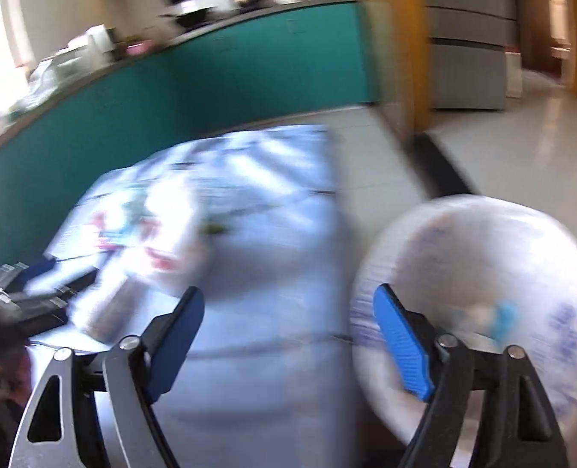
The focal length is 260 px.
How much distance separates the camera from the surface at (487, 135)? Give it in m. Maybe 1.139 meters.
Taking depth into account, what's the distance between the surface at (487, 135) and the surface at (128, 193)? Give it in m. Around 1.692 meters, point to point.
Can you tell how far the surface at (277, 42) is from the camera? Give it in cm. The surface at (277, 42) sits about 130.5 centimeters away.
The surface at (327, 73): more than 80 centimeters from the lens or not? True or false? True
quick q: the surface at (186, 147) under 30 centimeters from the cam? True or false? False
